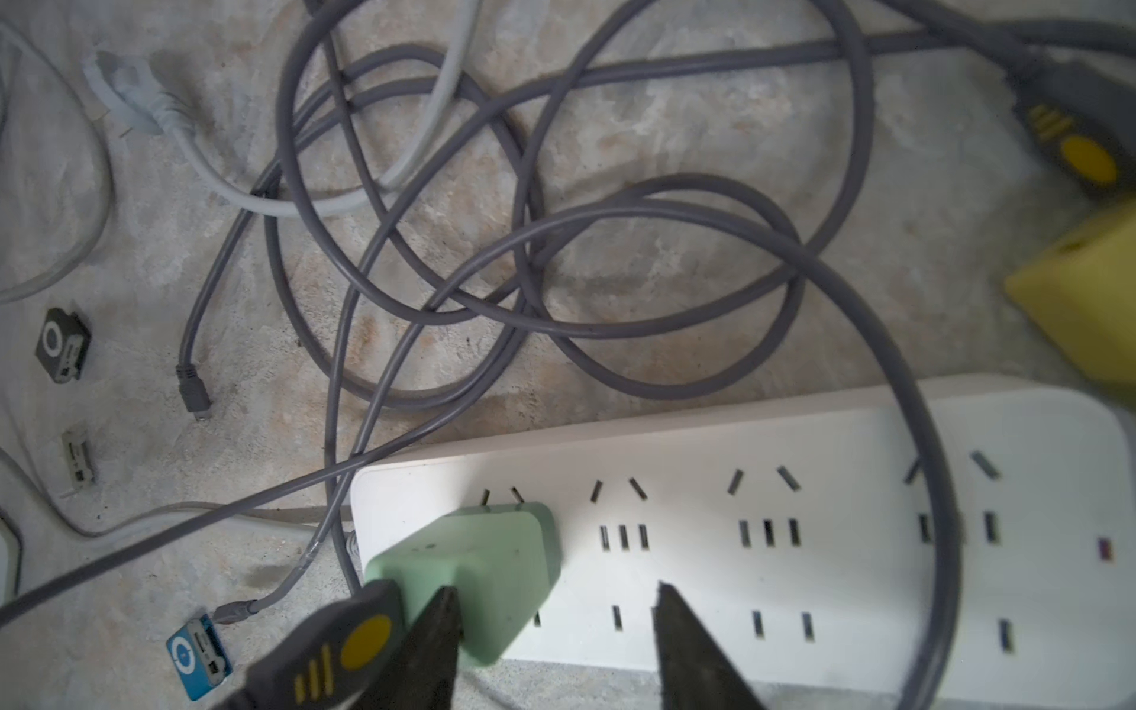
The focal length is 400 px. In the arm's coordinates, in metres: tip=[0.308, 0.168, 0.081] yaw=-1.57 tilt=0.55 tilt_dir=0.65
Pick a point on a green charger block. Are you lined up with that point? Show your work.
Green charger block: pixel (487, 551)
Spot straight below the gripper: (593, 537)
Error right in the image ≈ -0.018 m
Error up in the image ≈ 0.009 m (as if seen from straight overhead; perspective puts the point's pixel below the landing spot)
Image right, in the arm's axes = (cos(yaw), sin(yaw)) = (cos(-1.57), sin(-1.57)) = (0.001, -1.000)
Image up, in the arm's axes = (-sin(yaw), cos(yaw)) = (1.000, 0.001)
Move = error right × image right + error up × image up = -0.018 × (0.001, -1.000) + 0.009 × (1.000, 0.001) = (0.009, 0.018) m
New position = tip + move = (0.308, 0.168) + (0.009, 0.018) = (0.317, 0.186) m
Length of the move = √(0.009² + 0.018²) = 0.02012 m
Lined up (within 0.02 m)? 0.02012 ≥ 0.02, so no
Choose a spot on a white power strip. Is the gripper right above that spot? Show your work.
White power strip: pixel (755, 504)
Spot straight below the gripper: (593, 537)
Error right in the image ≈ 0.048 m
Error up in the image ≈ 0.016 m
Image right, in the arm's axes = (cos(yaw), sin(yaw)) = (cos(-1.57), sin(-1.57)) = (0.001, -1.000)
Image up, in the arm's axes = (-sin(yaw), cos(yaw)) = (1.000, 0.001)
Move = error right × image right + error up × image up = 0.048 × (0.001, -1.000) + 0.016 × (1.000, 0.001) = (0.016, -0.048) m
New position = tip + move = (0.308, 0.168) + (0.016, -0.048) = (0.324, 0.120) m
Length of the move = √(0.016² + (-0.048)²) = 0.051 m
Lined up (within 0.02 m)? 0.051 ≥ 0.02, so no
